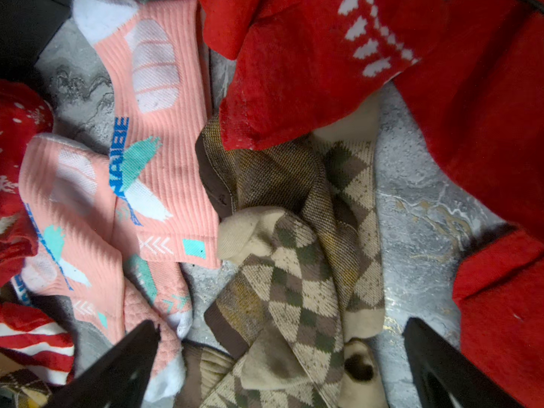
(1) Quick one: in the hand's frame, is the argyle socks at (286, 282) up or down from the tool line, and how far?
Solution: down by 4.1 centimeters
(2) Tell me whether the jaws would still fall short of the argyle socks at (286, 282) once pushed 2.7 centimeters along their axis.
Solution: yes
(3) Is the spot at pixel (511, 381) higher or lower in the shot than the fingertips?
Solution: lower
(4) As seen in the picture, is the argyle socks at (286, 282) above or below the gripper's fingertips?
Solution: above
